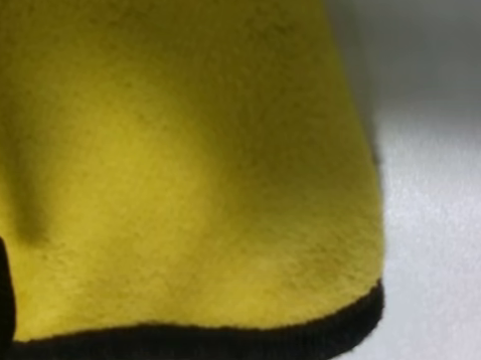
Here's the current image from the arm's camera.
<question>Does the towel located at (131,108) appear on the left or right relative to the tool tip?</question>
<answer>left</answer>
<question>how far do the fingers have to go forward to get to the towel
I need it in inches.</question>
<answer>roughly 0.6 in</answer>
<question>How far is the towel displaced vertically from the end effector's aim, in the end effector frame? I need it in inches.</question>
<answer>up 1.2 in</answer>
